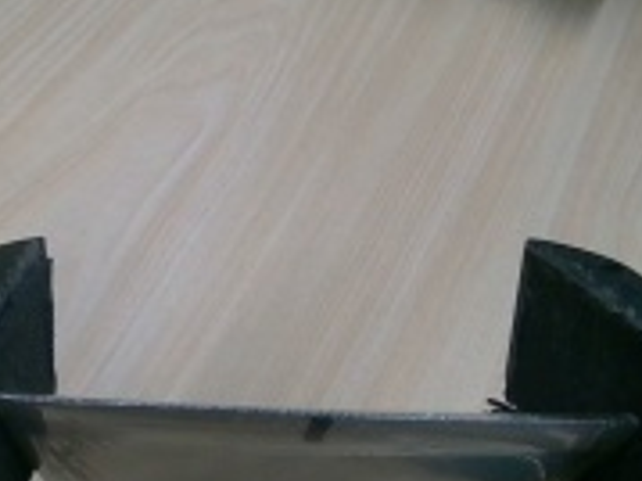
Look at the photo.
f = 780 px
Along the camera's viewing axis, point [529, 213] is 28.2 centimetres out.
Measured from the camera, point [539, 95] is 31.5 centimetres away.
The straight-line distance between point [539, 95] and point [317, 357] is 14.7 centimetres.
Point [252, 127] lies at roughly 28.3 centimetres from the camera.
